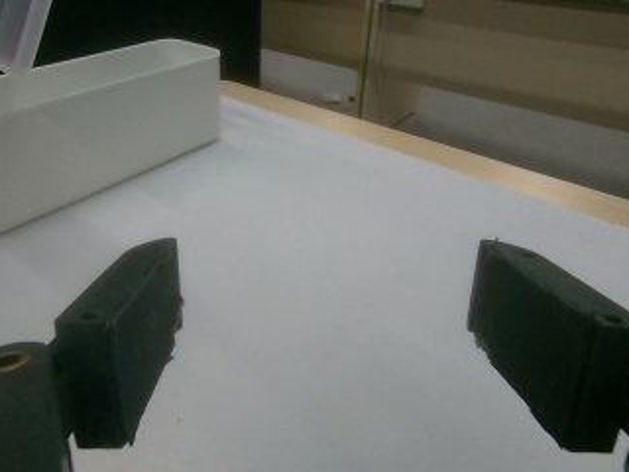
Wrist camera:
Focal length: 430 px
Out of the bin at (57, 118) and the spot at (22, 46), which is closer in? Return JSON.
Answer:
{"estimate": "spot at (22, 46)"}
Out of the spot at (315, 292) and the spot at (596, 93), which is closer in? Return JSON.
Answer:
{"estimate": "spot at (315, 292)"}
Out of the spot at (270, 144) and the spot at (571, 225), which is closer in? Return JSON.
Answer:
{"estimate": "spot at (571, 225)"}
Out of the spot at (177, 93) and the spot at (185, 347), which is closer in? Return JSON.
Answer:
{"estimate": "spot at (185, 347)"}
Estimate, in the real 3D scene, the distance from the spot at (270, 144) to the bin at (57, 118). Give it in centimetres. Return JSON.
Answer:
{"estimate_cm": 21.3}
